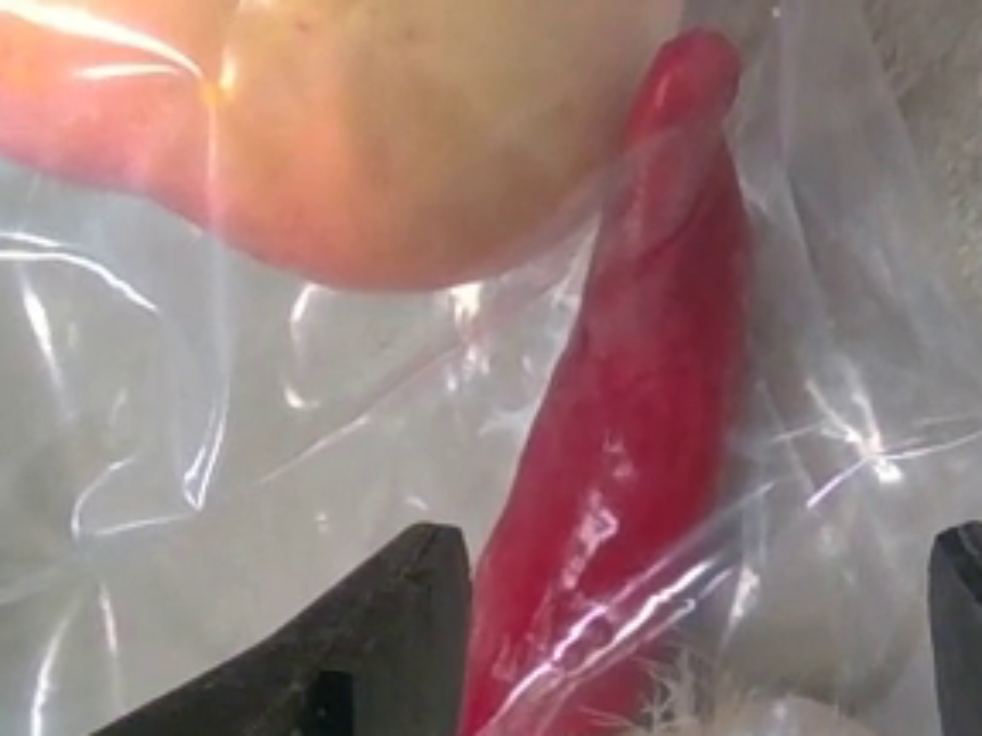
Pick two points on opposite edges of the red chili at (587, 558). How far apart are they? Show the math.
Actual size ~ 2.5 cm
Endpoints: (496, 527), (684, 591)
Size in pixels = sqrt((684 - 496)**2 + (591 - 527)**2) = 199 px
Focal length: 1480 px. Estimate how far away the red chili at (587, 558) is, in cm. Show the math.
Depth = focal length * actual size / size in pixels = 1480 * 2.5 / 199 = 18.6 cm
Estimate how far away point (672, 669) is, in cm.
18.9
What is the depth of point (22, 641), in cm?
24.5
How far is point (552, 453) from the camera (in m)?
0.181
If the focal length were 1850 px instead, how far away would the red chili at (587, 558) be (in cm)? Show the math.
Depth = focal length * actual size / size in pixels = 1850 * 2.5 / 199 = 23.2 cm
